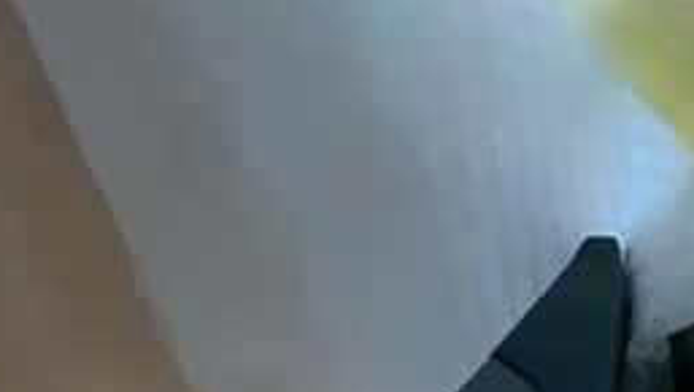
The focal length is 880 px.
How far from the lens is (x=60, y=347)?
144mm

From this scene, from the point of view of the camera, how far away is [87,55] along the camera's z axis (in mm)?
151

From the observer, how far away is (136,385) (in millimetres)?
151

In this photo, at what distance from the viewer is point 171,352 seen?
155 mm

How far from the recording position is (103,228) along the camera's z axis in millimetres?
150

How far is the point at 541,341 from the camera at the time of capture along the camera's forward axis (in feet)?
0.248

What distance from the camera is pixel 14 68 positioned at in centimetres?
14.3
